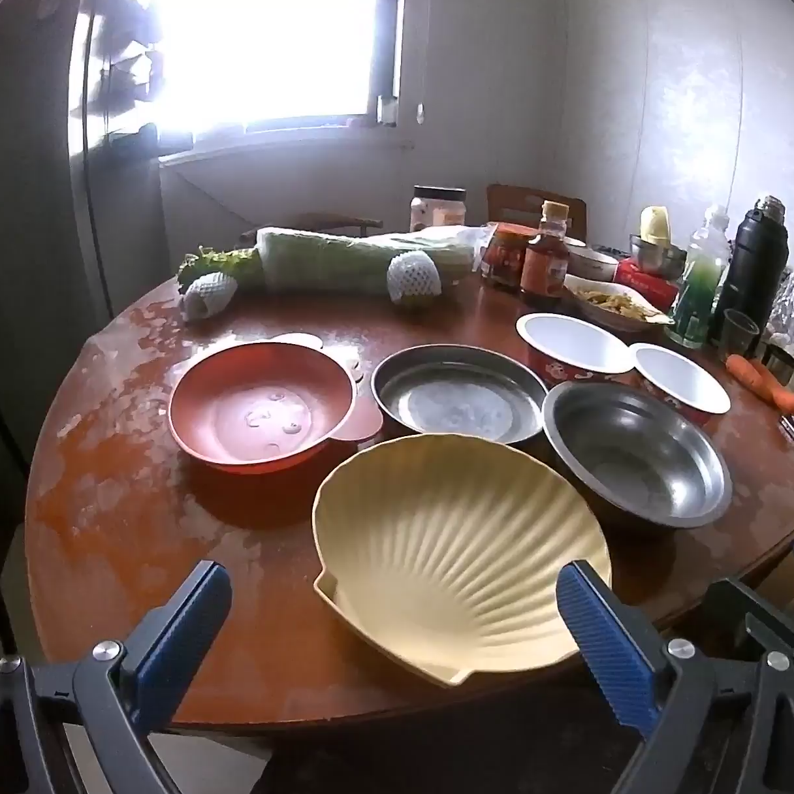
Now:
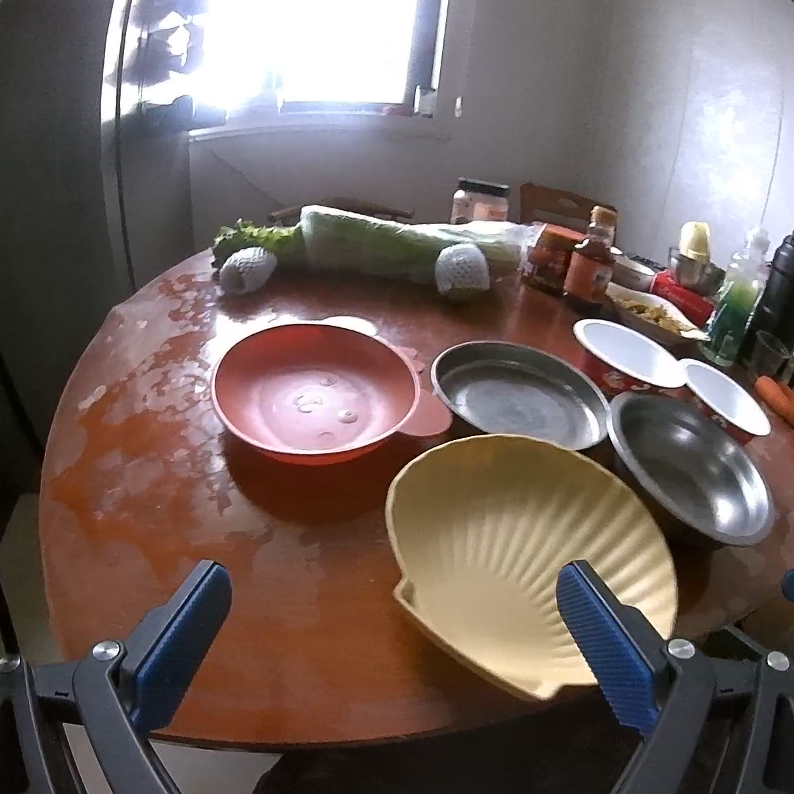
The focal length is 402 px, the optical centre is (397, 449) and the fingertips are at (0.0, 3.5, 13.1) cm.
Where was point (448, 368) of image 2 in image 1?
[392, 374]
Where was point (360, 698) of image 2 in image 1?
[291, 685]
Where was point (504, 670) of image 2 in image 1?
[423, 660]
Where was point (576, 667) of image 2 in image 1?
[504, 656]
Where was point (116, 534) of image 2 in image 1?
[90, 548]
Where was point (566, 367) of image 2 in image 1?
[511, 362]
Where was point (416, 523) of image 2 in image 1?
[347, 523]
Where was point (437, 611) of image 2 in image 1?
[361, 606]
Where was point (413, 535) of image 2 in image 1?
[343, 535]
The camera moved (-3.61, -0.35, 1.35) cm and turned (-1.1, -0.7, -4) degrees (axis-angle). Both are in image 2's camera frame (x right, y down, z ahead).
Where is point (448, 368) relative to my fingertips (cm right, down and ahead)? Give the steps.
Match in image 1: (392, 374)
Lens distortion: small
With the camera's turn undone = (392, 374) rotated by (1.1, 0.7, 4) degrees = (402, 366)
Shift in x = 402 - 448 = -46 px
Pixels from centre = 402 - 397 = 5 px
Depth = (focal length * move right - pixels from centre * move ahead) / shift = (402 * (-3.61) - 5 * 1.35) / (-46) = (-1451.22 - 6.75) / (-46) = -1457.97 / (-46) = 31.7 cm
Right of the camera = (x - centre x) * depth / focal length = (448 - 397) * 31.7 / 402 = 4.0 cm
Down from the camera = (y - centre y) * depth / focal length = (368 - 449) * 31.7 / 402 = -6.4 cm
From the fingertips = (right, down, depth) - fingertips = (4.0, -6.4, 31.7) - (0.0, 3.5, 13.1) = (4.0, -9.9, 18.6) cm
Would the fingertips close on that exact spot? no
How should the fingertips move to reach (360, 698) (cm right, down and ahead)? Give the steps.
Match in image 1: (291, 685)
Lens distortion: too large to triangulate
Depth: about 14.0 cm
Right of the camera: about -1.5 cm
Down from the camera: about 10.1 cm
From the fingertips = (right, down, depth) - fingertips = (-1.5, 10.1, 14.0) - (0.0, 3.5, 13.1) = (-1.5, 6.6, 0.9) cm
Would the fingertips close on that exact spot? no
